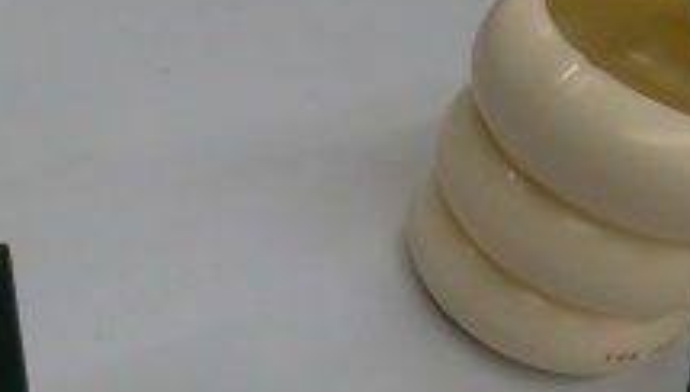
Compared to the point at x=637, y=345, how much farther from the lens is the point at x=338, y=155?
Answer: 7.4 centimetres
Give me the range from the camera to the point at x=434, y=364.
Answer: 22.4 centimetres
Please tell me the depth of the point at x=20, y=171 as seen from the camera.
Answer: 24.3 centimetres
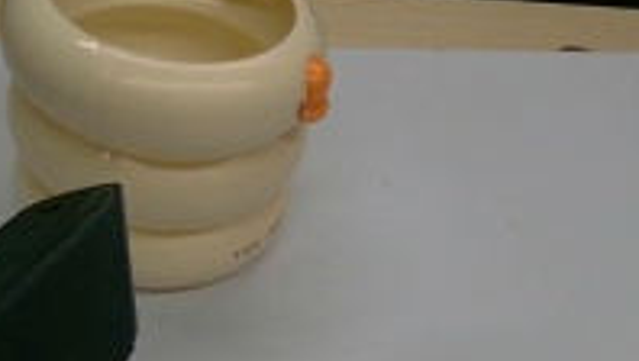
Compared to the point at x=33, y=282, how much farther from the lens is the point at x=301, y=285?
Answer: 20.5 centimetres
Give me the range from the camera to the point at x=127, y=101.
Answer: 19.9 centimetres
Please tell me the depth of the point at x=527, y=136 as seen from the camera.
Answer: 38.8 centimetres
